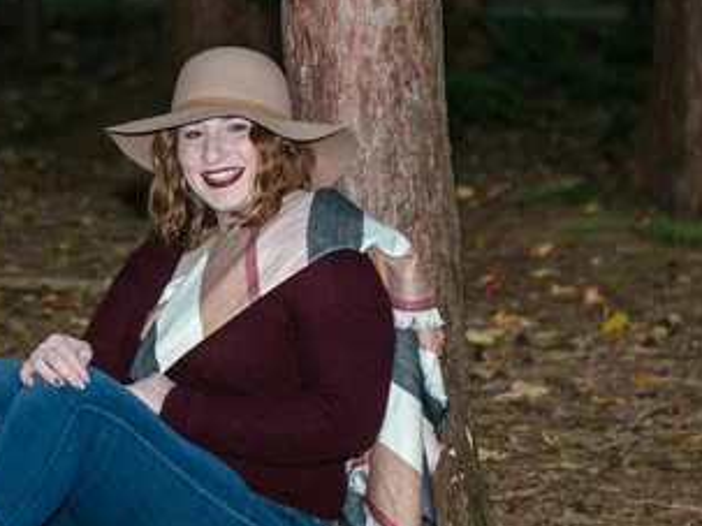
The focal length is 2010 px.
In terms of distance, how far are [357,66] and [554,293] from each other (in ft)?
15.4

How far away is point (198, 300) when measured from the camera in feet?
15.3

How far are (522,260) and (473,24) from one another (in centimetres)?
453

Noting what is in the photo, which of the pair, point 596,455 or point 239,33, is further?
point 239,33

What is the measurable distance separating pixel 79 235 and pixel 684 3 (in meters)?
3.51

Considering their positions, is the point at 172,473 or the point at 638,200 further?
the point at 638,200

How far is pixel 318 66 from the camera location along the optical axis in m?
4.94

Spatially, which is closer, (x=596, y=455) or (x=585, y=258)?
(x=596, y=455)

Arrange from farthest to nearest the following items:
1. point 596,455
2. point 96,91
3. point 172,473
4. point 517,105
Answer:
point 96,91, point 517,105, point 596,455, point 172,473

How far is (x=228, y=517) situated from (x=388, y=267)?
706 millimetres

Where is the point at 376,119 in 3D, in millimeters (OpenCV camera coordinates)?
(62, -352, 4930)

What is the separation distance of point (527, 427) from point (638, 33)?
8.56 metres

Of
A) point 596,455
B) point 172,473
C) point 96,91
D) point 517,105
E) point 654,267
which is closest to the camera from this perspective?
point 172,473

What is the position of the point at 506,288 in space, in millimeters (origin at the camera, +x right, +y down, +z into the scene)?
(738, 122, 9640)

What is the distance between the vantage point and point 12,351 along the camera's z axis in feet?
27.0

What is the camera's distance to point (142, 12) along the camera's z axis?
18.1 metres

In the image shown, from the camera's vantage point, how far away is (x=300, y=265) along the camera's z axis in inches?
179

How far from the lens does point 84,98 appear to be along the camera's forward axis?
15.6m

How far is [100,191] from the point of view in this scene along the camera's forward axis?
12.6m

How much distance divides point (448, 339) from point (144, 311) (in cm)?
78

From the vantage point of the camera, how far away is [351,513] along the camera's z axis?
487 centimetres

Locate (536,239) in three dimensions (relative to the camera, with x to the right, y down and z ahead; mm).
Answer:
(969, -121, 10603)

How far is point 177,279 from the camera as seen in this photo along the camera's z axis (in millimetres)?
4834
